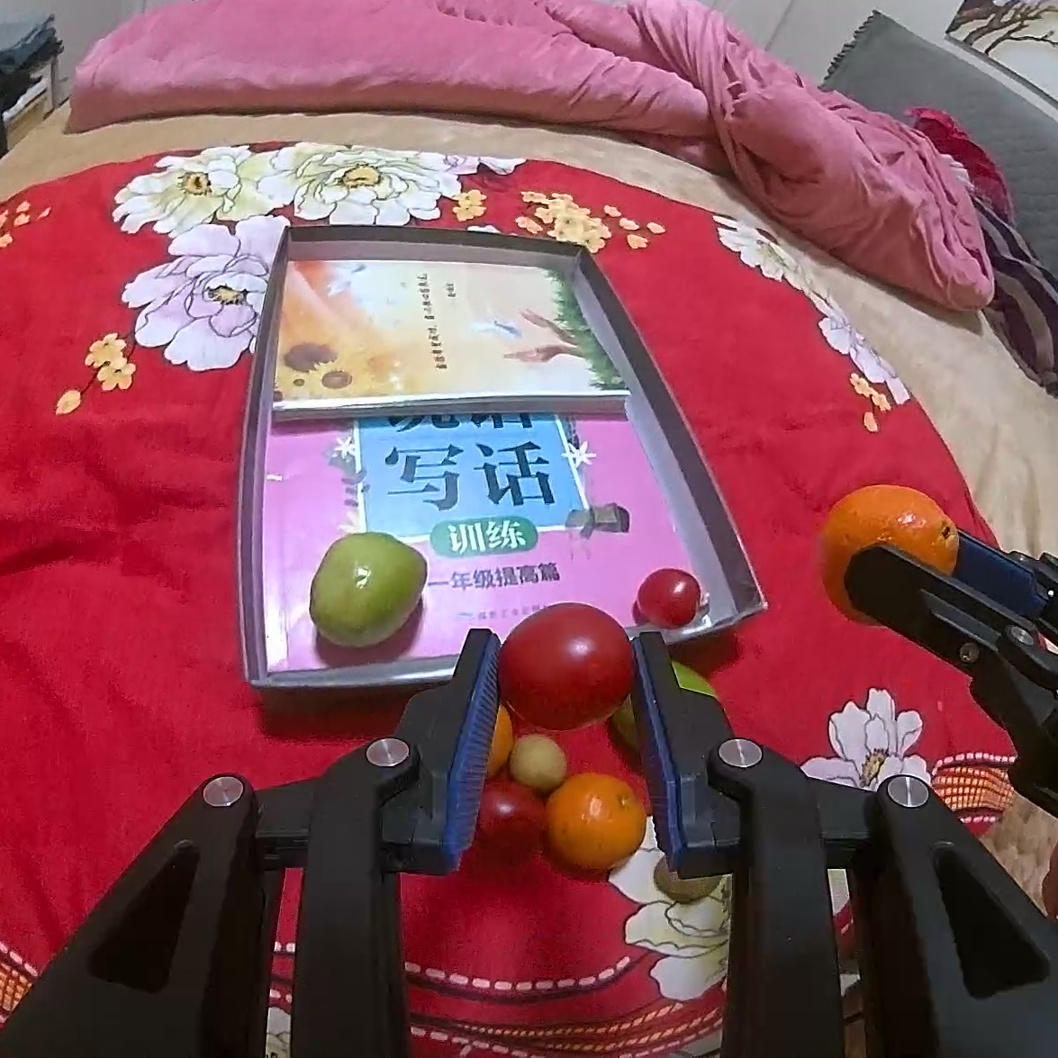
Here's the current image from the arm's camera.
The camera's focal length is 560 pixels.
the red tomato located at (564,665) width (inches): 1.1
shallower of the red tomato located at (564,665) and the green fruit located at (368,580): red tomato
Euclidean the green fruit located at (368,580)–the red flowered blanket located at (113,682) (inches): 4.9
